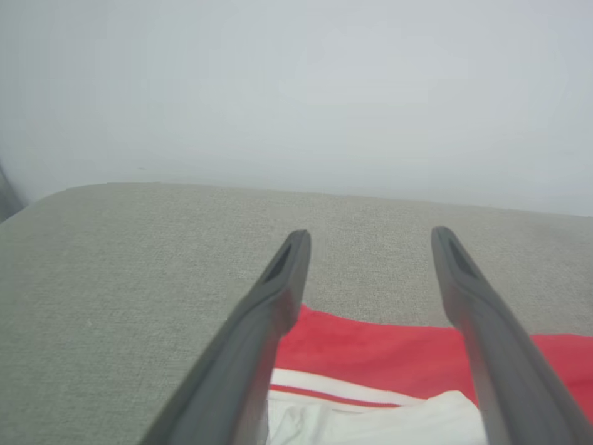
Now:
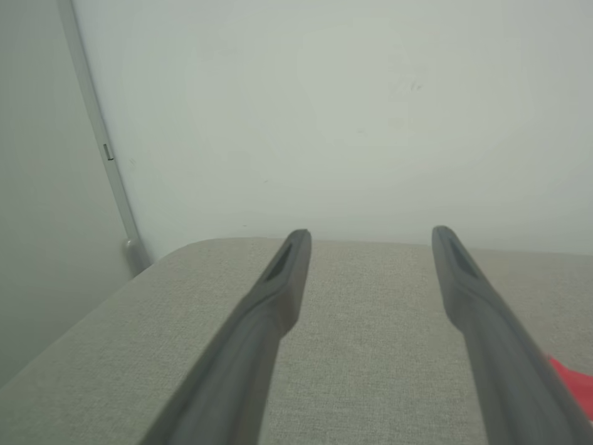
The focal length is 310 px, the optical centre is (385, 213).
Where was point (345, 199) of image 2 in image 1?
[261, 142]
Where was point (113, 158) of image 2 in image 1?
out of view
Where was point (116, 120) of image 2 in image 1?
out of view
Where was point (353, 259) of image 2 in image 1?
[265, 210]
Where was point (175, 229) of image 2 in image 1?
[51, 170]
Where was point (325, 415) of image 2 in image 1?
hidden
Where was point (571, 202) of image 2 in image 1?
[493, 157]
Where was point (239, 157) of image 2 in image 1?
[126, 84]
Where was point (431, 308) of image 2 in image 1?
[345, 262]
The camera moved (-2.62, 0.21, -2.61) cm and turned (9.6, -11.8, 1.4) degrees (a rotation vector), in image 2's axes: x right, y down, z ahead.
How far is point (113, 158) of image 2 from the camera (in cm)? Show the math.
Match in image 1: out of view, so can't triangulate
Depth: about 71.1 cm
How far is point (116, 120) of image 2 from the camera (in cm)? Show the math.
Match in image 1: out of view, so can't triangulate
Depth: about 68.2 cm
